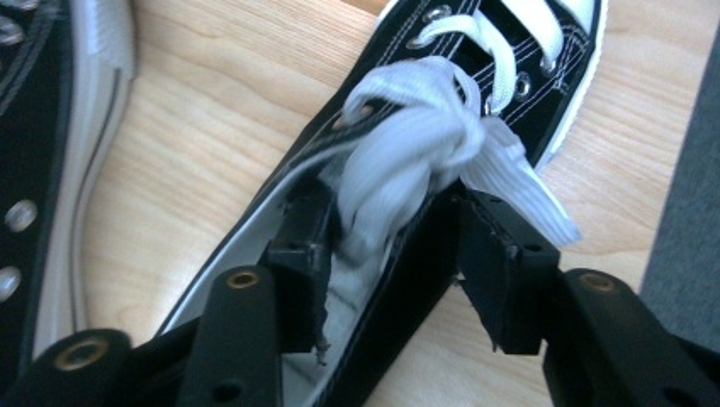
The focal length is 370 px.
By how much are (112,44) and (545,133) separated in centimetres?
18.9

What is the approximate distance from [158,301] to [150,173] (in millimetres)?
56

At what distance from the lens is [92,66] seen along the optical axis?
14.5 centimetres

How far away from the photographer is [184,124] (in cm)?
16.9

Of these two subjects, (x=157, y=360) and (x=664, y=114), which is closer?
(x=157, y=360)

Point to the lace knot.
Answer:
(416, 143)

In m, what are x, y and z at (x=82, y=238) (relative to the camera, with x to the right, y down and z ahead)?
(-0.118, 0.015, 0.157)

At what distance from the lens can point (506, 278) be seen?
0.074 meters

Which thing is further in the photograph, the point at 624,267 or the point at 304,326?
the point at 624,267

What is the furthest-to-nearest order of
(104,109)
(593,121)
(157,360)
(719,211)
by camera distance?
(719,211), (593,121), (104,109), (157,360)

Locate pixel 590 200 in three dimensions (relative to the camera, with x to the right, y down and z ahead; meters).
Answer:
(0.107, -0.001, 0.171)

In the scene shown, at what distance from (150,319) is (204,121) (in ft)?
0.294

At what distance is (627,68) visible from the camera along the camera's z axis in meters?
0.184

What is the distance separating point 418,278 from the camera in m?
0.129

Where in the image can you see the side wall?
(425, 255)

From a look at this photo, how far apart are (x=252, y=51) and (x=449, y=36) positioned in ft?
0.311

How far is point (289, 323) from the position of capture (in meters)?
0.077

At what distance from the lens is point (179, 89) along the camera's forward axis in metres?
0.173

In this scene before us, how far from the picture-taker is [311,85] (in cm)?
17.5
